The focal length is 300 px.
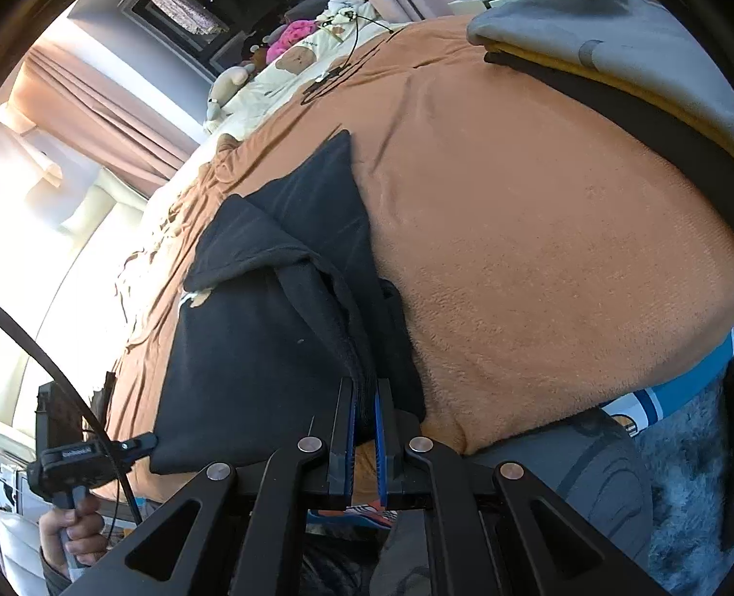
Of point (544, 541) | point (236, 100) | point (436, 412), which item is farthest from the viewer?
point (236, 100)

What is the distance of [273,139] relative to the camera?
55.8 cm

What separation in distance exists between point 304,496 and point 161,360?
1.413ft

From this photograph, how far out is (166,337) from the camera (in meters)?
0.405

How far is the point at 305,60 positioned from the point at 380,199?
1.393 m

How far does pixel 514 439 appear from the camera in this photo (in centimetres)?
11.2

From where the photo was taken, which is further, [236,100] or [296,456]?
[236,100]

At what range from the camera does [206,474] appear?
0.200ft

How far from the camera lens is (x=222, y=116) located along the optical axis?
121.8cm

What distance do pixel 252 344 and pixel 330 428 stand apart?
118 millimetres

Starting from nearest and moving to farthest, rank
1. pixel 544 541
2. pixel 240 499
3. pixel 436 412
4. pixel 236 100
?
pixel 544 541, pixel 240 499, pixel 436 412, pixel 236 100

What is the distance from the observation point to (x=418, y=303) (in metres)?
0.165

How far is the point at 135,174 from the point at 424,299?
6.131ft

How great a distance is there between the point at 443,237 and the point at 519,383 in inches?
3.81

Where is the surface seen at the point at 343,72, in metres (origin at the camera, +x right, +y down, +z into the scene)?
(-0.051, -0.507, 0.547)

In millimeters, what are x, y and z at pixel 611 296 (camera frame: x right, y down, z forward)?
(107, -2, 102)

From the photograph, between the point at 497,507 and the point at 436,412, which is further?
the point at 436,412

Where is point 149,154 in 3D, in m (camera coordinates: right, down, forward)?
(-1.226, -0.831, 1.263)

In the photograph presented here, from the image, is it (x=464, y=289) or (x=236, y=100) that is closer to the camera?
(x=464, y=289)

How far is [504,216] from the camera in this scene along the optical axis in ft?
0.517

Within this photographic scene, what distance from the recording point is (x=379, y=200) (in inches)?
9.12

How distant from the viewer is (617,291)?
0.331ft

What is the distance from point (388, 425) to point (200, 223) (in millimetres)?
698
